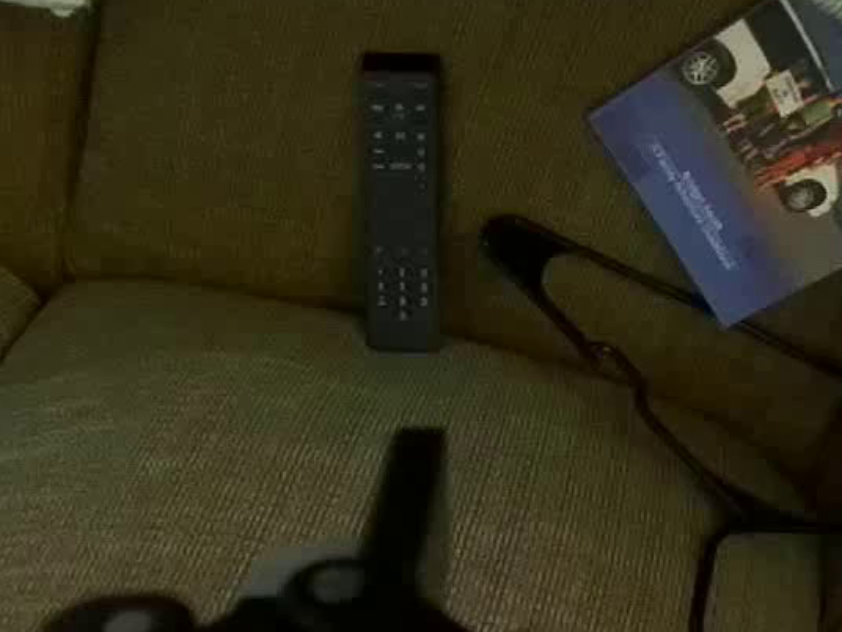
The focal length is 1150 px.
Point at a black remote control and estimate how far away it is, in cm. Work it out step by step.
Location: (398, 76)
Edge pixels: (400, 54), (402, 351)
Apparent size = √((402 - 400)² + (351 - 54)²) = 297 px
Real size ≈ 18.0 cm
Depth = focal length × real size / apparent size = 1150 × 18.0 / 297 = 69.7 cm
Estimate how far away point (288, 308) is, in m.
0.737
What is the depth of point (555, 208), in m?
0.705
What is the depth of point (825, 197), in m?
0.662
